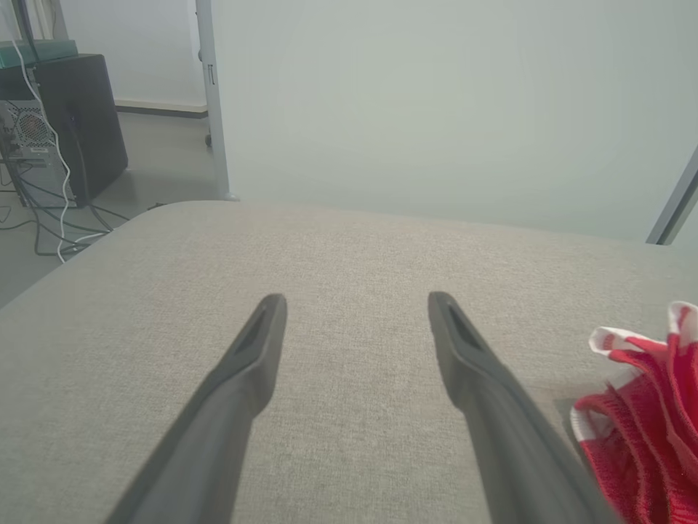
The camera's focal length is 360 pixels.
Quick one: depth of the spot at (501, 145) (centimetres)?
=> 72.4 centimetres
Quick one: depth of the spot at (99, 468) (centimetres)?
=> 18.9 centimetres
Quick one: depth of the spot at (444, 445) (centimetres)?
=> 20.2 centimetres
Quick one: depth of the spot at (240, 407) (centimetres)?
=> 7.0 centimetres
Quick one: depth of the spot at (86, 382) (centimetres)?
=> 23.4 centimetres
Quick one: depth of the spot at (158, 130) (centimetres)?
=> 241.0 centimetres
